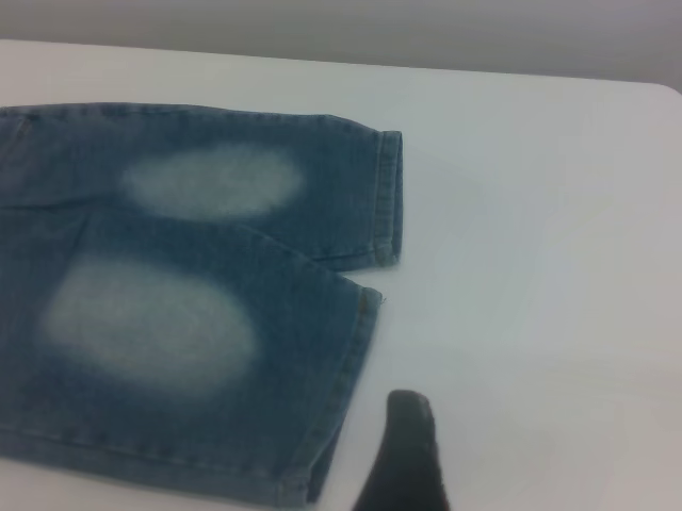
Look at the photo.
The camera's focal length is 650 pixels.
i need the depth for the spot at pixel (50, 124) 65.1 centimeters.
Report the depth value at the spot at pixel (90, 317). 50.3 centimeters.
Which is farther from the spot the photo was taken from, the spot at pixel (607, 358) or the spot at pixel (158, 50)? The spot at pixel (158, 50).
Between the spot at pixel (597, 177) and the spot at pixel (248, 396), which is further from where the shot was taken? The spot at pixel (597, 177).
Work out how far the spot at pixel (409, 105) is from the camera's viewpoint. 66.1 centimeters.
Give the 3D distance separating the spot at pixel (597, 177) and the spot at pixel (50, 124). 52.6 centimeters.
